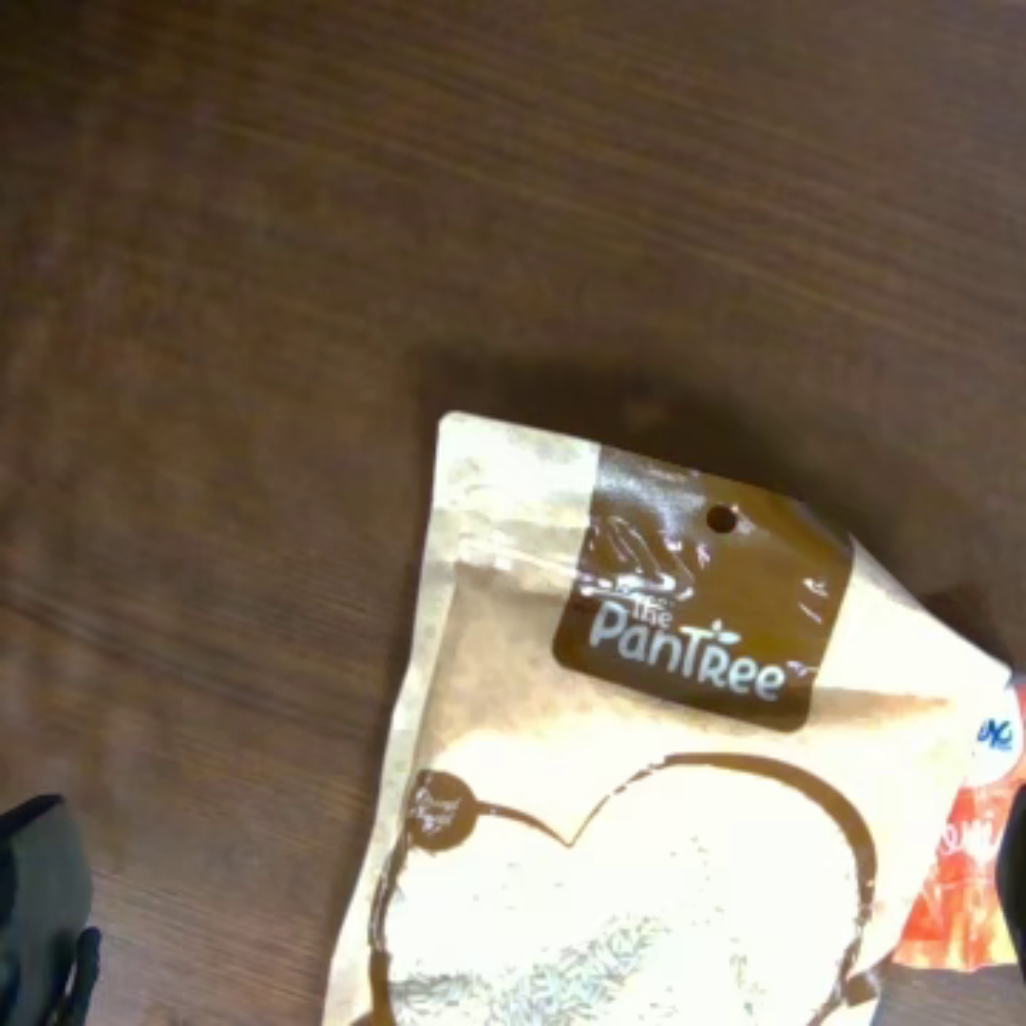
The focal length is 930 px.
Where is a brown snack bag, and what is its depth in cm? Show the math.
Position in the image: (691, 702)
Opposite edges: (394, 719), (938, 830)
Apparent size = √((938 - 394)² + (830 - 719)²) = 555 px
Actual size ≈ 15.1 cm
Depth = focal length × actual size / apparent size = 930 × 15.1 / 555 = 25.3 cm
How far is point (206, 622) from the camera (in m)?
0.274
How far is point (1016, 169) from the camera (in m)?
0.273
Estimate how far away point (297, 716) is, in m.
0.273
